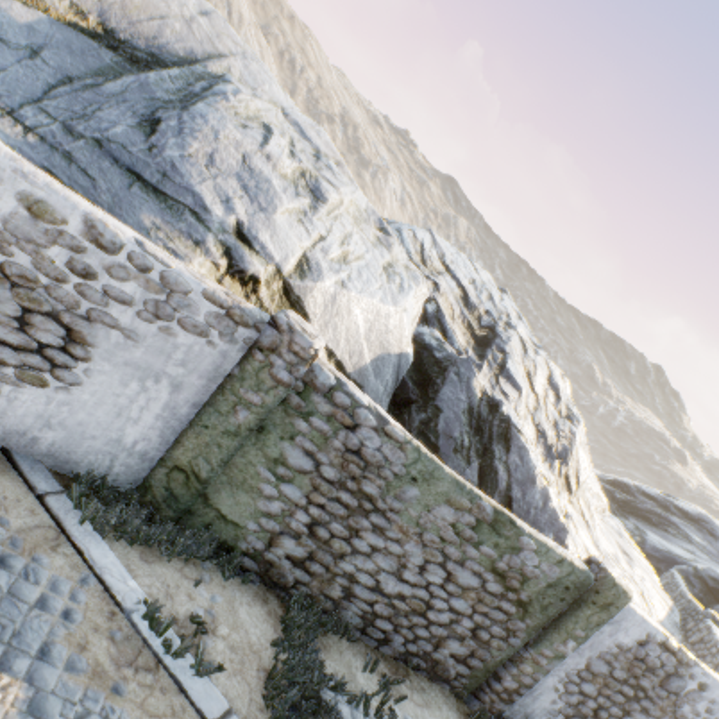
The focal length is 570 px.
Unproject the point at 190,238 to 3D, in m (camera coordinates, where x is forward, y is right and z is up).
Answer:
(7.41, -2.10, 1.46)

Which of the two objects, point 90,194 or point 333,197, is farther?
point 333,197

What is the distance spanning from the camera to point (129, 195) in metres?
7.28

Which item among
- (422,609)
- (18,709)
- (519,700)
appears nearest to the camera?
(18,709)

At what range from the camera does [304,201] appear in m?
9.77

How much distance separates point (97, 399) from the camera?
6.72 m

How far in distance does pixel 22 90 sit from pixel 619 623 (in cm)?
1129

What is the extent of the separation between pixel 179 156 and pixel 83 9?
12.3 ft

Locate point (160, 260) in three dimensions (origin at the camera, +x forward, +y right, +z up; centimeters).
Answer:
(629, -211, 102)

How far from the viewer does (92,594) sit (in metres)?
5.74

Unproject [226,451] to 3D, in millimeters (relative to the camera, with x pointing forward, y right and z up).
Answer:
(7157, -1670, -1188)

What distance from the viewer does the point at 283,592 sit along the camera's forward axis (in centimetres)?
795

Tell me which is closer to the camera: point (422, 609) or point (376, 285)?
point (422, 609)

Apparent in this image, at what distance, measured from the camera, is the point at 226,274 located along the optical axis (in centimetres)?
765

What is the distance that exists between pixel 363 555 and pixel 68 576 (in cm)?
380

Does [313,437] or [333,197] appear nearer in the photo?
[313,437]

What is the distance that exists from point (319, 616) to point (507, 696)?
367cm

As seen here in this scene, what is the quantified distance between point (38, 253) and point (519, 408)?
1254cm

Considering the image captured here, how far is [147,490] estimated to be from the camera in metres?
7.28

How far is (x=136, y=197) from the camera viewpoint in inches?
289

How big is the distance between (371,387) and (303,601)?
408cm

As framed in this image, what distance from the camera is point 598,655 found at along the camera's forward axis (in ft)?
29.4

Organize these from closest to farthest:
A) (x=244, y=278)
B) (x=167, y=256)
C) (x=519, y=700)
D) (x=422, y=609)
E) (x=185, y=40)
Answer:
(x=167, y=256), (x=244, y=278), (x=422, y=609), (x=519, y=700), (x=185, y=40)
